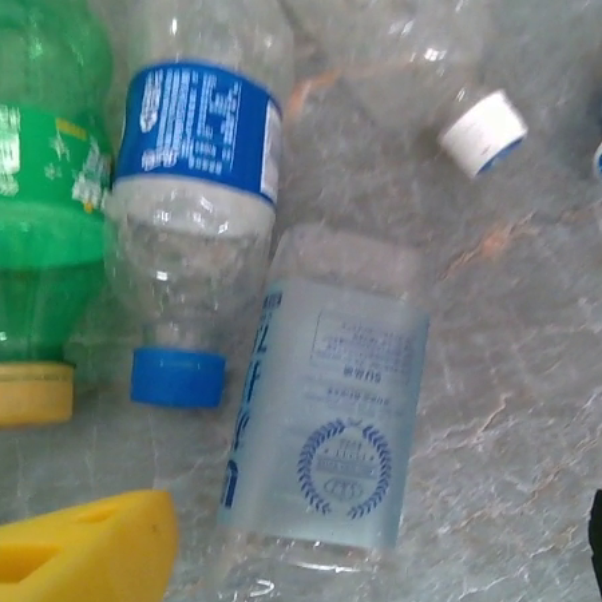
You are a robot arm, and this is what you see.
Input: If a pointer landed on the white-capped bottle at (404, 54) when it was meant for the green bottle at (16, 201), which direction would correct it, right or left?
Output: left
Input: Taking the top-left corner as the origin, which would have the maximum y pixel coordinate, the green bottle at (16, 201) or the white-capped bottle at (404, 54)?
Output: the green bottle
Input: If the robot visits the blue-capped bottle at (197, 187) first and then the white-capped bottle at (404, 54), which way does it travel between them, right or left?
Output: right
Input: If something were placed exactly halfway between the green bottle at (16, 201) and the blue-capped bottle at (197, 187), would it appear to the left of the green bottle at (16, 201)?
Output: no
